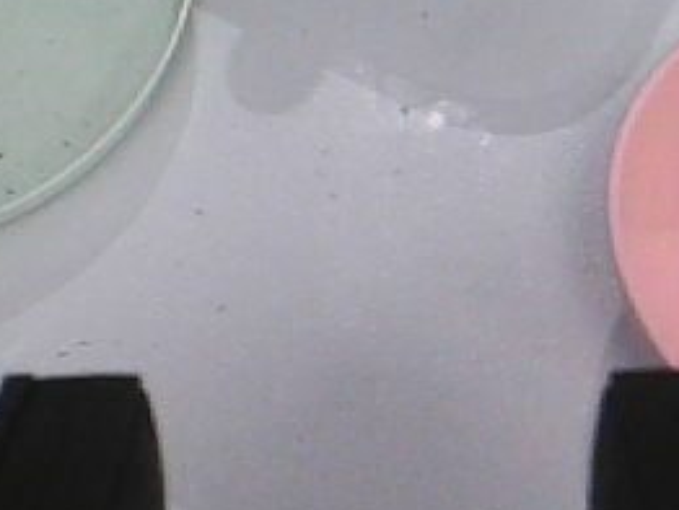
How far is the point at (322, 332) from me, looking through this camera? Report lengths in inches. 14.3 inches.
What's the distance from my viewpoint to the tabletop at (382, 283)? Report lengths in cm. 36.9 centimeters.
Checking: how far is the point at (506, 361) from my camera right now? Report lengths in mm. 359 millimeters.
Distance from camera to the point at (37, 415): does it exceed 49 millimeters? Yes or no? Yes.
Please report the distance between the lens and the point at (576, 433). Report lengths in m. 0.350 meters.
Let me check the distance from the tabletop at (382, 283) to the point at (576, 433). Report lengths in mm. 68 millimeters.
